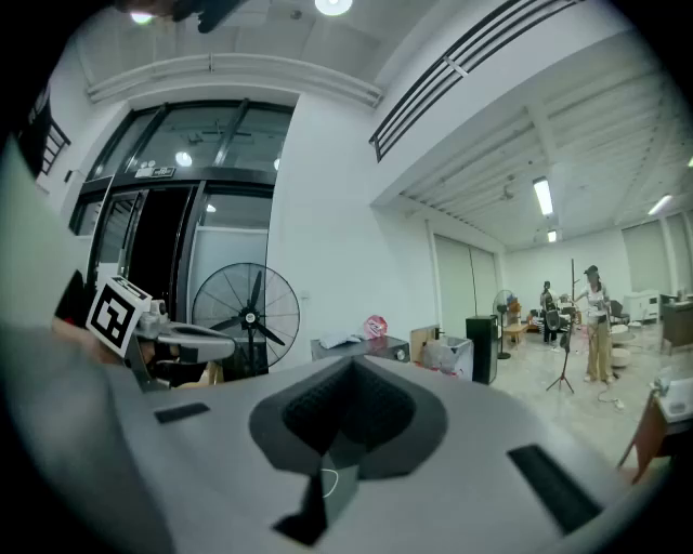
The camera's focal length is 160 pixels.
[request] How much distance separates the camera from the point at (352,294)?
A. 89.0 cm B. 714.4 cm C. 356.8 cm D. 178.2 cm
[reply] D
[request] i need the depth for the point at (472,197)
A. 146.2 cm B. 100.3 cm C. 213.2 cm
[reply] C
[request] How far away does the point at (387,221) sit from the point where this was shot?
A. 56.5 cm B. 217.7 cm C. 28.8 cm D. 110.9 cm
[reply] B
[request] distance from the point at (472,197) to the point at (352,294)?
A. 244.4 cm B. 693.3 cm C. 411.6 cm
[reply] A
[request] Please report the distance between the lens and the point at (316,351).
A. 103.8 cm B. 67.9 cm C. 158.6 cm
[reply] A
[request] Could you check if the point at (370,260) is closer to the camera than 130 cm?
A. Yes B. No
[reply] B
